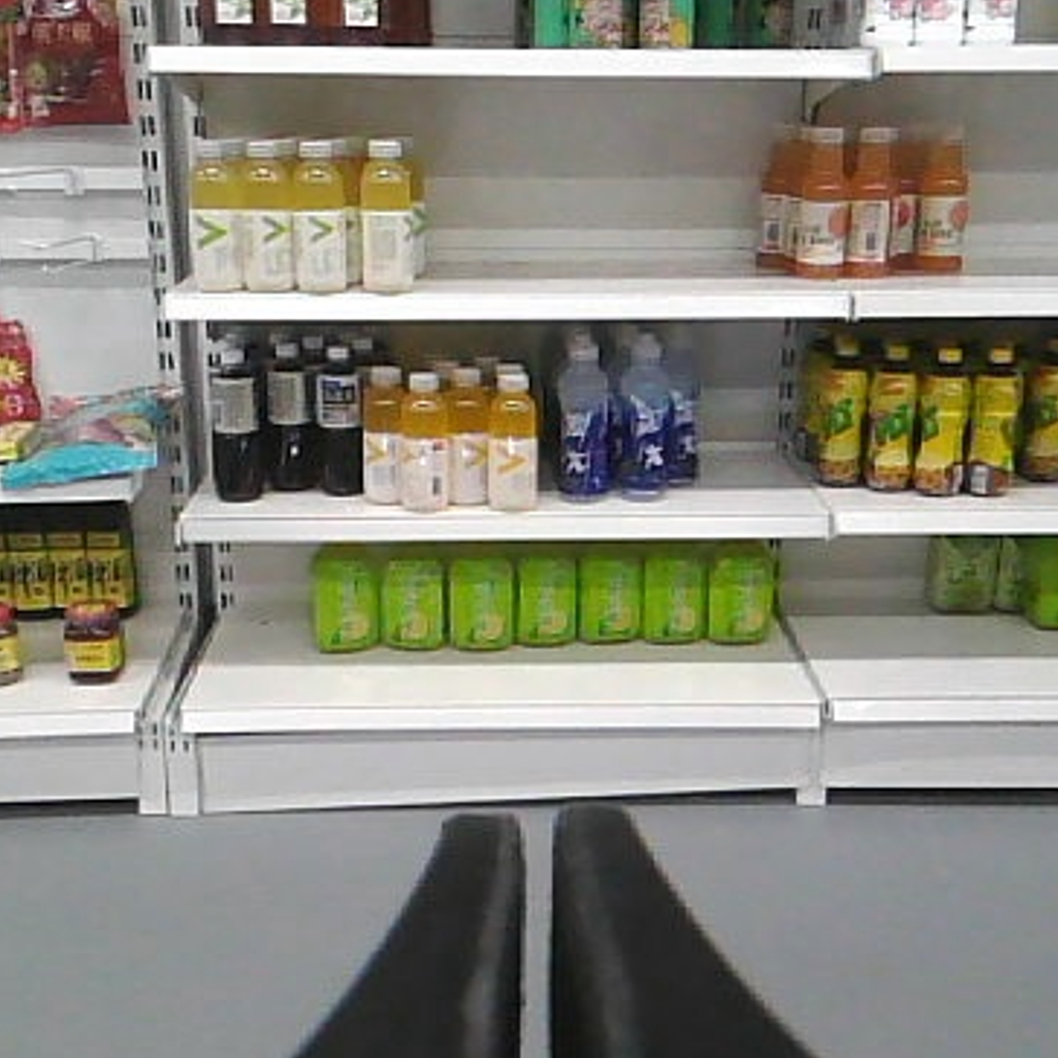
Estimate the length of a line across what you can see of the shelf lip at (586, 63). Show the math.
Physical size: about 87.4 cm
Endpoints: (149, 63), (876, 63)
Size in the image = 876 - 149 = 727 px
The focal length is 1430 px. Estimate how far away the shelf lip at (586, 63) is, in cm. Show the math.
Depth = focal length * physical size / size in the image = 1430 * 87.4 / 727 = 171.9 cm
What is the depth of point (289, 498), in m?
2.006
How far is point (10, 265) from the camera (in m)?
2.104
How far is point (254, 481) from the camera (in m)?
2.003
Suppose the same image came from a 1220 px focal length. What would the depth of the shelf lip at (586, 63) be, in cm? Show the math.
Depth = focal length * physical size / size in the image = 1220 * 87.4 / 727 = 146.7 cm
